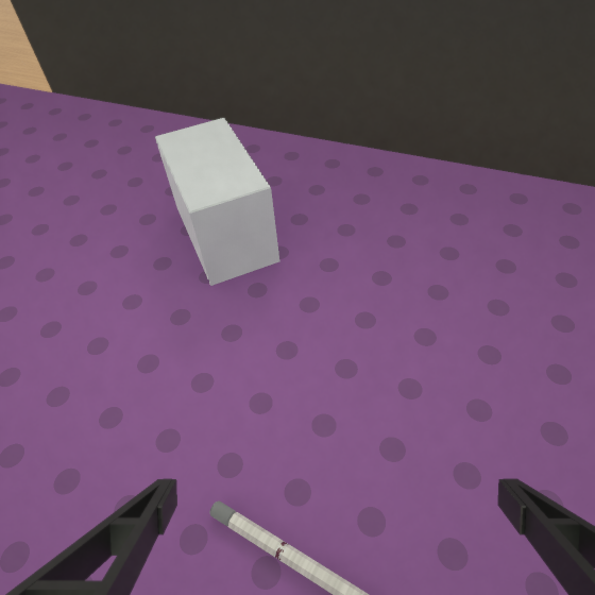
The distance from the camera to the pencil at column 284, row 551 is 0.217 metres.
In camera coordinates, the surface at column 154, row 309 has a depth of 0.322 metres.
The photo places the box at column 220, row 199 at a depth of 0.289 metres.
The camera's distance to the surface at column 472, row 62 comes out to 0.515 metres.
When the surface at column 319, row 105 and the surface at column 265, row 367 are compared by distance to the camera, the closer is the surface at column 265, row 367.
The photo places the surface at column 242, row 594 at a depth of 0.214 metres.
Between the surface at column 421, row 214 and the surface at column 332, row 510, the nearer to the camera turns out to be the surface at column 332, row 510.
